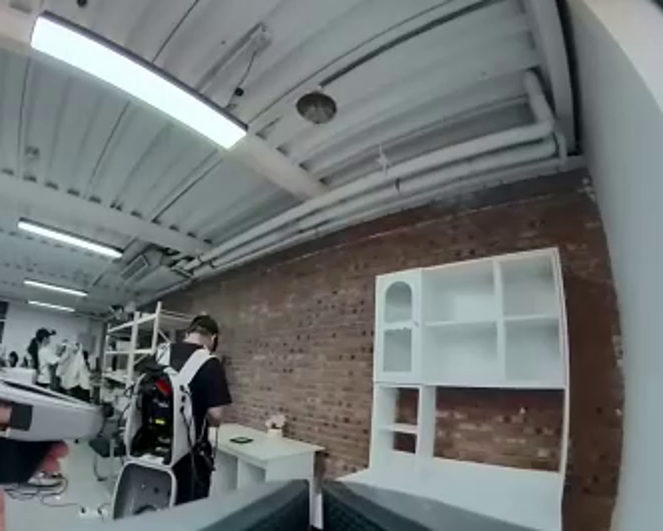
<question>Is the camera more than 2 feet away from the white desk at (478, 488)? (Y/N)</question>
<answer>Y</answer>
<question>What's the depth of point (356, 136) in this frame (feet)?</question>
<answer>6.9</answer>
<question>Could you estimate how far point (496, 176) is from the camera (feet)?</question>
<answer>5.8</answer>
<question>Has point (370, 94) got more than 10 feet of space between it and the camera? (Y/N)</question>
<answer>N</answer>
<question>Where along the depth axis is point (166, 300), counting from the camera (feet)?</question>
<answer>15.2</answer>
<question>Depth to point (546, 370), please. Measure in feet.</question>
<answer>4.2</answer>
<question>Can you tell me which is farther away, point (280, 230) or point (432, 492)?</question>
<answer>point (280, 230)</answer>
